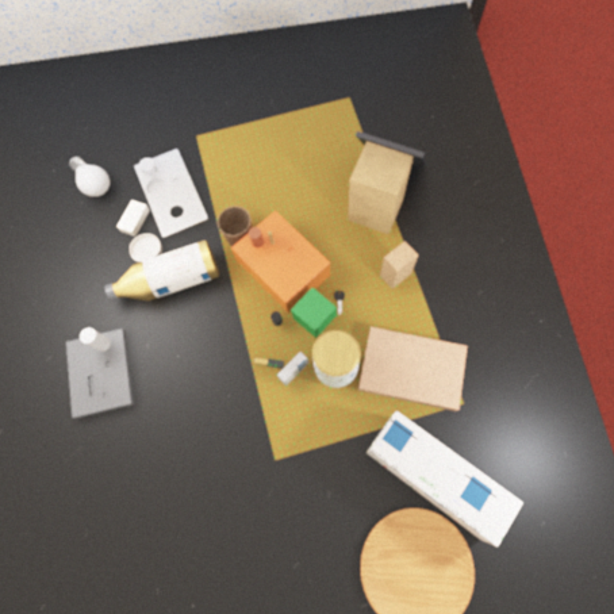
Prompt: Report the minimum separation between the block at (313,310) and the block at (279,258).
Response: Approximately 0.01 m.

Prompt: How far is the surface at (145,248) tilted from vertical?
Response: Approximately 89 degrees.

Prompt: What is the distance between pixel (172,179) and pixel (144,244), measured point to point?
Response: Approximately 0.14 m.

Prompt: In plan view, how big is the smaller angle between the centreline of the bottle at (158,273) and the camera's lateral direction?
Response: Approximately 19 degrees.

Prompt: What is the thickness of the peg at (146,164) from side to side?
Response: Approximately 0.03 m.

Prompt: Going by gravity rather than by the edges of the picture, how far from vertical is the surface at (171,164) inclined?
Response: Approximately 90 degrees.

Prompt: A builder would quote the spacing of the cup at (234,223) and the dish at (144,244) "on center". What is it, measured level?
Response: Approximately 0.18 m.

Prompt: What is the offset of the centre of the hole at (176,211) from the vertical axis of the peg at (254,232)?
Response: Approximately 0.19 m.

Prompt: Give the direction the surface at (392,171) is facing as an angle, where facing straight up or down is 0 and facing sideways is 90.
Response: Approximately 0 degrees.

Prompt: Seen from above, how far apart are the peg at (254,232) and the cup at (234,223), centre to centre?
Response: Approximately 0.06 m.

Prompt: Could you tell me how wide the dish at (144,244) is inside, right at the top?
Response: Approximately 0.05 m.

